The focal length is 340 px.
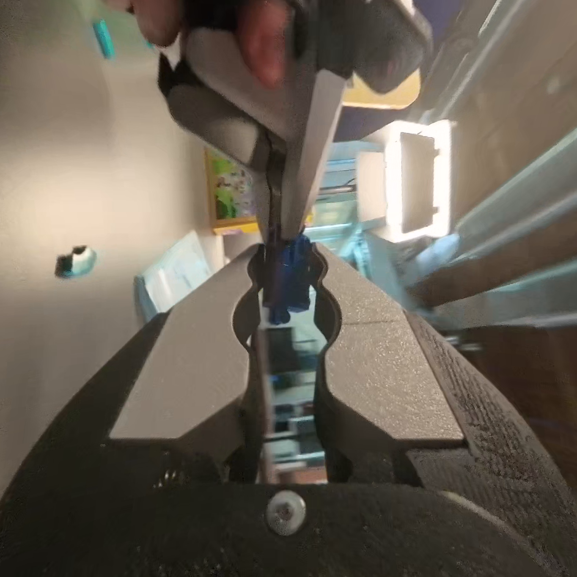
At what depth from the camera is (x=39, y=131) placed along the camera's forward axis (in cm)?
12.3

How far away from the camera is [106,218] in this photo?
16.8 centimetres

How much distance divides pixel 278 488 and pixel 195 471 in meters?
0.02

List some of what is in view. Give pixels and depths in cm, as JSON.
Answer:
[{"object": "blue brick", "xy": [289, 283], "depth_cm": 12.9}, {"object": "teal brick", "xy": [104, 39], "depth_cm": 17.6}]

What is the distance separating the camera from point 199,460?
0.203ft

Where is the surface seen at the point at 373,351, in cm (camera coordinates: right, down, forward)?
(2.1, 1.5, 8.3)

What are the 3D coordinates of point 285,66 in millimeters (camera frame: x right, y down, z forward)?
(-1, -85, 126)

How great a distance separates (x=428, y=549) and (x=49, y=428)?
0.07m

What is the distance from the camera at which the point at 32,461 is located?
6.2cm

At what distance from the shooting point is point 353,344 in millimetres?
85

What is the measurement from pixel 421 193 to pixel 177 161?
0.46 meters

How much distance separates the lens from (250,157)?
151 millimetres

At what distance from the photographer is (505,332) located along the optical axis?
12.616 feet

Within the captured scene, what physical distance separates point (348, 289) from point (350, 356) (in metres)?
0.03

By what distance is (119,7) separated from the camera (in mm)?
137
